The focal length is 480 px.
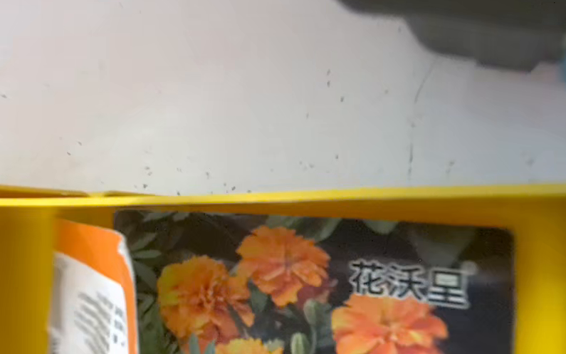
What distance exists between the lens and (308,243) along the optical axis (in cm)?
15.4

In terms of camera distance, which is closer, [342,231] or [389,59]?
[342,231]

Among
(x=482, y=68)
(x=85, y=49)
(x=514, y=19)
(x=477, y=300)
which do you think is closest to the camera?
(x=514, y=19)

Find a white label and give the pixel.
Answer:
[88,318]

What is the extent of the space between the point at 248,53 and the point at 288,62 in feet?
0.07

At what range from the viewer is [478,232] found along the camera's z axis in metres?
0.15

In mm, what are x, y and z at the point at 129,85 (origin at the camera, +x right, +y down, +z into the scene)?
(-87, -49, 263)

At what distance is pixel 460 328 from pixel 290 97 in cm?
12.2

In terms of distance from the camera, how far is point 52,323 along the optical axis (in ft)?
0.40

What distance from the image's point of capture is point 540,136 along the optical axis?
20.9 cm

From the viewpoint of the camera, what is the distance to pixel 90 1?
0.907ft

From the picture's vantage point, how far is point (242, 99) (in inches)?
9.56

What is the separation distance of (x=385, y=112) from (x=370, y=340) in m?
0.10

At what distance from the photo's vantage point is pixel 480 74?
21.5 cm

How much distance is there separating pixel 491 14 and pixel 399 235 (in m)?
0.06

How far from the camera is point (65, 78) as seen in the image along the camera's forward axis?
27.9 centimetres

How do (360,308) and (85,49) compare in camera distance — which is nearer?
(360,308)

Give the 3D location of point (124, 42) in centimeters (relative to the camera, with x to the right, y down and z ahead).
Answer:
(-9.1, -7.3, 26.7)
